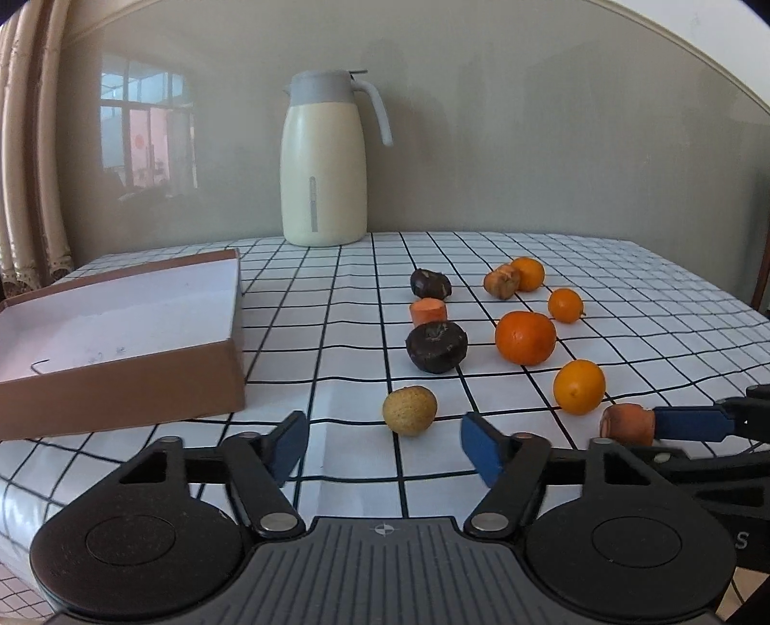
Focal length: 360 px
Operator: If the screen darkens row by row starting at the bottom, which of the cream thermos jug or the small yellow-brown fruit at (410, 408) goes dark first?
[1] the small yellow-brown fruit
[2] the cream thermos jug
Robot: 1
Operator: If this photo were cut into a left photo and a right photo, which one, left or right, would the brown cardboard box at (134, 345) mostly fit into?
[1] right
[2] left
Robot: 2
Operator: Applying a synthetic depth-of-field filter focused right near the lens, which would lose more detail, the cream thermos jug or the small yellow-brown fruit at (410, 408)?
[1] the small yellow-brown fruit
[2] the cream thermos jug
Robot: 2
